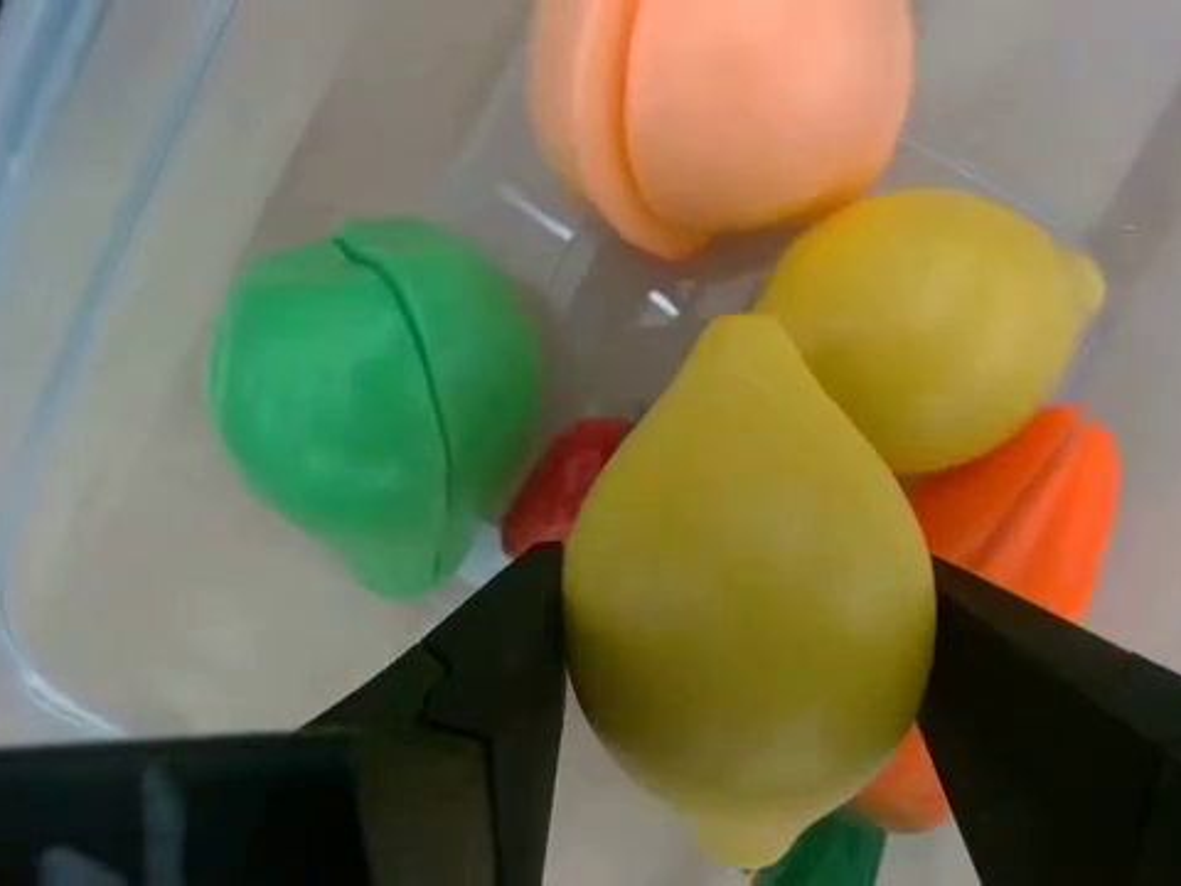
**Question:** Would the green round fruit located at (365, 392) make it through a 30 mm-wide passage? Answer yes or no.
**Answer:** No.

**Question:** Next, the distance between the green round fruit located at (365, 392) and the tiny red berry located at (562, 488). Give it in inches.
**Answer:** 1.2 in.

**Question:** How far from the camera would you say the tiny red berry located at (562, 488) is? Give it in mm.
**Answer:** 118 mm.

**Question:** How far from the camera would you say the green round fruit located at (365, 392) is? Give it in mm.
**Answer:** 104 mm.

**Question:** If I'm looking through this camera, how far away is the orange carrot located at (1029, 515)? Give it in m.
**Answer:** 0.108 m.

